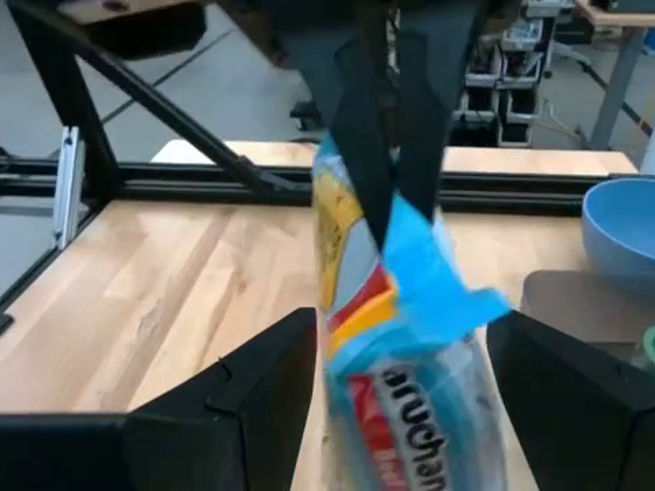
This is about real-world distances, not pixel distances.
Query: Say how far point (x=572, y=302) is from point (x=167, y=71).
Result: The distance is about 3.88 m.
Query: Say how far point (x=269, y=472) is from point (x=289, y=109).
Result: The distance is about 3.01 m.
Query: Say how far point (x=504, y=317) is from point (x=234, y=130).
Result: The distance is about 2.79 m.
